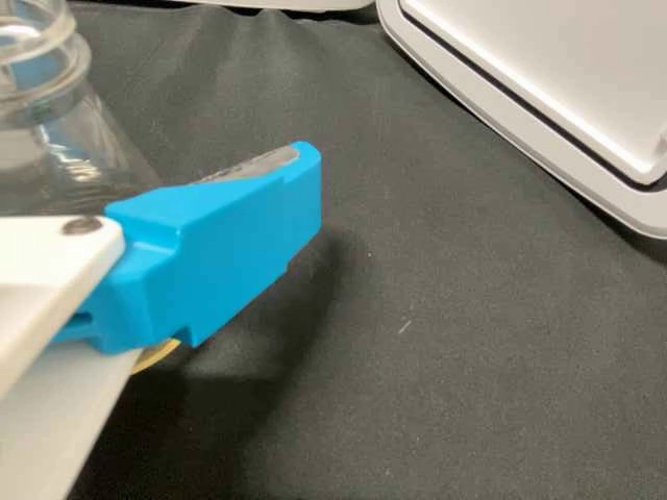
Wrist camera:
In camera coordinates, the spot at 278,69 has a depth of 31 cm.
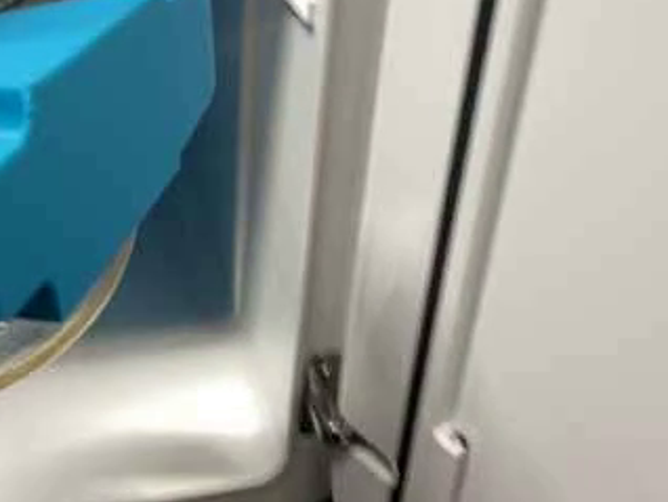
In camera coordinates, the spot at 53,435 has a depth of 32 cm.
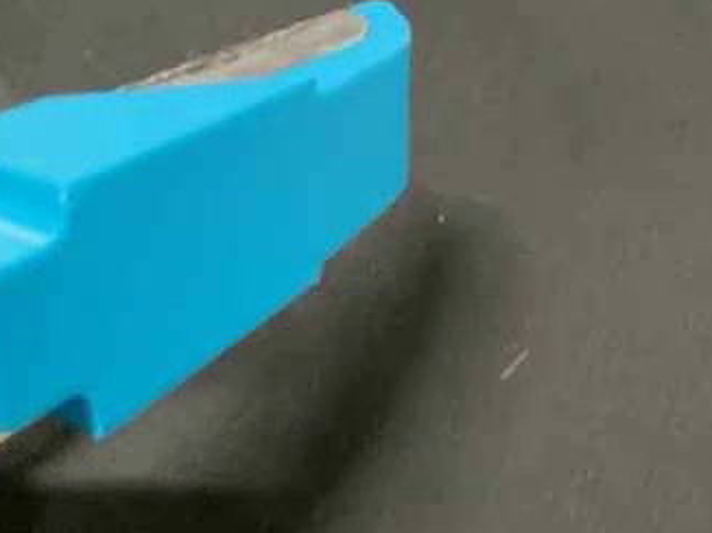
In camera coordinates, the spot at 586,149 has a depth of 24 cm.
